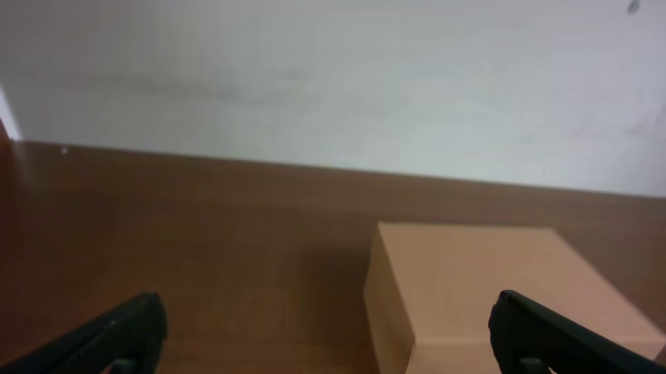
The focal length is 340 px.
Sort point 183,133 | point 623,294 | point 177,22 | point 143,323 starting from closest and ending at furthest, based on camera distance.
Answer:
point 143,323, point 623,294, point 177,22, point 183,133

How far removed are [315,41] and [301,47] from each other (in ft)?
0.086

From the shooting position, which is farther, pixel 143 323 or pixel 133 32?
pixel 133 32

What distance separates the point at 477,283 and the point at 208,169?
1.608 ft

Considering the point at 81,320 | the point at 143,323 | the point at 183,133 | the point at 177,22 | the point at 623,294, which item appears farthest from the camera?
the point at 183,133

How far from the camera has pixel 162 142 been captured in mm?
645

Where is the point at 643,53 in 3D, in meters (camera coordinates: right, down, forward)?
(0.522, -0.228, 0.566)

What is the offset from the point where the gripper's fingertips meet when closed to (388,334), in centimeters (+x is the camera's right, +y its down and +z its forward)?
(4.8, 9.5, 20.2)

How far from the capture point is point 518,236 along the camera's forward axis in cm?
35.5

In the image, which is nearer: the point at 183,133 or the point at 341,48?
the point at 341,48

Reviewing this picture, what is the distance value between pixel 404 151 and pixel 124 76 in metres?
0.521

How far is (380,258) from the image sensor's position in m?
0.334

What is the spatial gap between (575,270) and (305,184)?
0.410m

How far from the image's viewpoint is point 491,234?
354 millimetres

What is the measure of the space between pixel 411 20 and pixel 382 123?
0.580 feet

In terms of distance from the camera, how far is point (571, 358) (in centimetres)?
6.5

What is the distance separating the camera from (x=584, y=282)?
0.994 feet

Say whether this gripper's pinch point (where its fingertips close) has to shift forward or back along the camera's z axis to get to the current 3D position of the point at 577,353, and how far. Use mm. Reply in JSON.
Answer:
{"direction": "back", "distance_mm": 32}

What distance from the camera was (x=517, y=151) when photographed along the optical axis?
2.156 feet

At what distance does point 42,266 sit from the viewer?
1.240 ft

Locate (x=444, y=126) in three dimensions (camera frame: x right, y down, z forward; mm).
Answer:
(205, -115, 630)

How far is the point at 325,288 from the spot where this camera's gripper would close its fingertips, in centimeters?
31.3

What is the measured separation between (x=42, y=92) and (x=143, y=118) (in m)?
0.175

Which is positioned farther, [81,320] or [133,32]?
[133,32]

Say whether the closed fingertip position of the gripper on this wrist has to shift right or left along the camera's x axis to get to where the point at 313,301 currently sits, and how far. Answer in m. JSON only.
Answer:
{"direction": "left", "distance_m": 0.023}

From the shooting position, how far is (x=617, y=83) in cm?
59.1

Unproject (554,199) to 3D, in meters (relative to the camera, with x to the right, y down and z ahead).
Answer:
(0.427, 0.024, 0.653)
